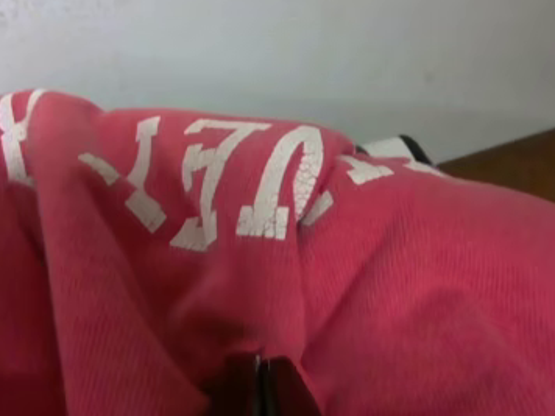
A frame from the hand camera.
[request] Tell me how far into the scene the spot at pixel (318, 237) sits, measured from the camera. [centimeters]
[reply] Approximately 10.1 cm.
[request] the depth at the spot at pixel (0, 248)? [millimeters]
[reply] 93 mm from the camera.
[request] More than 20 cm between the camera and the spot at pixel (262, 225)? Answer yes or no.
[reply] No
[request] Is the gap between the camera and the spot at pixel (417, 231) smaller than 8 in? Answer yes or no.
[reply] Yes
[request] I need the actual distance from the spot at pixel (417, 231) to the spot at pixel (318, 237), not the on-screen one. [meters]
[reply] Roughly 0.019 m.
